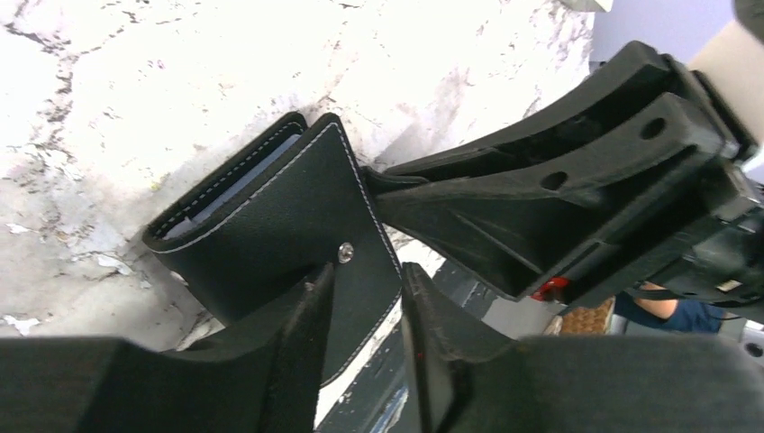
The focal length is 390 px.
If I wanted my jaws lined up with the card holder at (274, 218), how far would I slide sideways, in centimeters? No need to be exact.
left by 3
